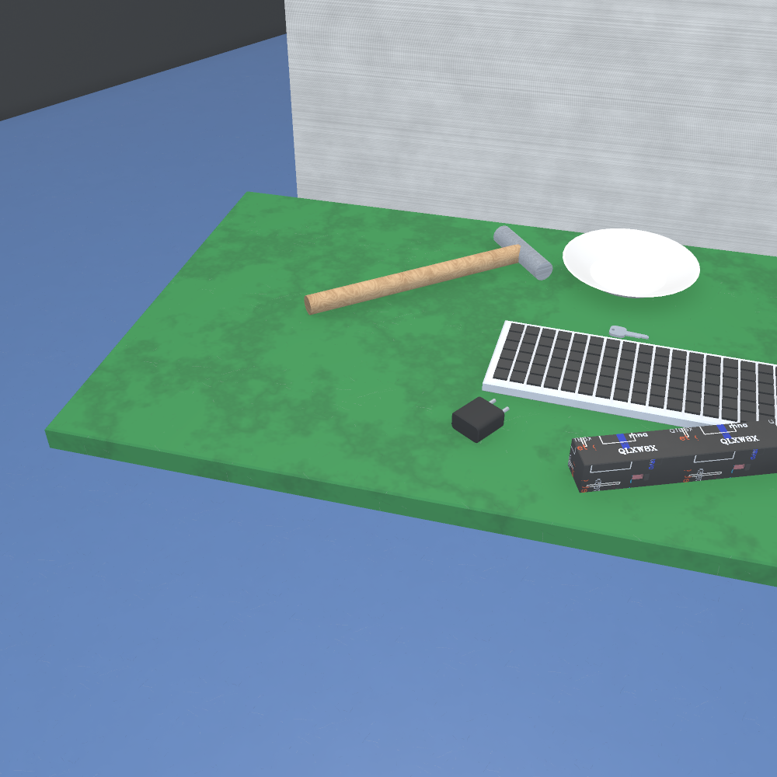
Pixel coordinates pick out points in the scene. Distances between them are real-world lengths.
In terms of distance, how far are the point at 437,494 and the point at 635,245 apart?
1.825ft

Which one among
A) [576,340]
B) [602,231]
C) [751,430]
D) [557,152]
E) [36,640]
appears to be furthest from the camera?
[36,640]

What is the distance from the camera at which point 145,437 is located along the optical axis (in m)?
0.985

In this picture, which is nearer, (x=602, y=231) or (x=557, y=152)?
(x=602, y=231)

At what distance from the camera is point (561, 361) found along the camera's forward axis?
1.062m

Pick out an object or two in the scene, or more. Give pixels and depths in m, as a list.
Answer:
- charger (478, 419): 0.974 m
- plate (631, 263): 1.260 m

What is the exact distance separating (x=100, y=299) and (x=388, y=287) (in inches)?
61.11

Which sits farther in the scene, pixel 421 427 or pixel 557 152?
pixel 557 152

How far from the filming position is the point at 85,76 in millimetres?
3661

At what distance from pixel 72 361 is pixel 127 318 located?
213mm

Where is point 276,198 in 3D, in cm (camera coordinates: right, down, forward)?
(-17.1, -29.0, 141.9)

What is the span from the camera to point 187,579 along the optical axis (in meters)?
1.759

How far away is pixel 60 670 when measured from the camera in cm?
160.0

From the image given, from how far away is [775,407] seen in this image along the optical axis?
1002 millimetres

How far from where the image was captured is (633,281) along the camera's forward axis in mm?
1223

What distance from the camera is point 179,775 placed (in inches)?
57.09

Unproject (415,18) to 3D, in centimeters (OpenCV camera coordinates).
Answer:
(4.2, -58.1, 145.8)

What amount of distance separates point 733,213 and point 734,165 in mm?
84
